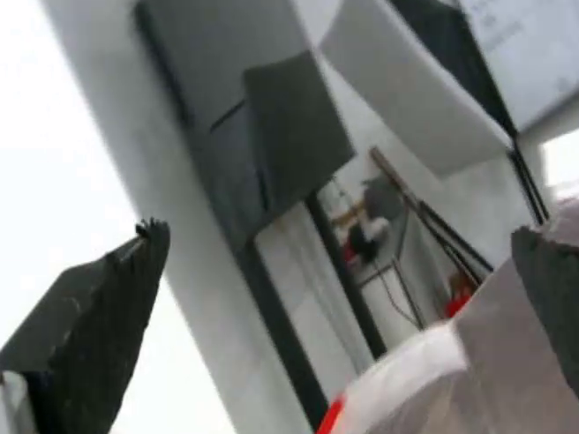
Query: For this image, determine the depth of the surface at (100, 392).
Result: 9.0 centimetres
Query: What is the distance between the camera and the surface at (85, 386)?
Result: 8.5 centimetres
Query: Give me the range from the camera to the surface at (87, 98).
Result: 80.6 centimetres
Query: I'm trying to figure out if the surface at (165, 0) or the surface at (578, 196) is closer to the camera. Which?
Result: the surface at (578, 196)
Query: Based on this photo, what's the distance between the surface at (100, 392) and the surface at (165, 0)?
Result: 84.2 centimetres
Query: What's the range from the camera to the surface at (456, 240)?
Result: 274.3 centimetres
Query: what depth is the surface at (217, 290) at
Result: 89.6 centimetres
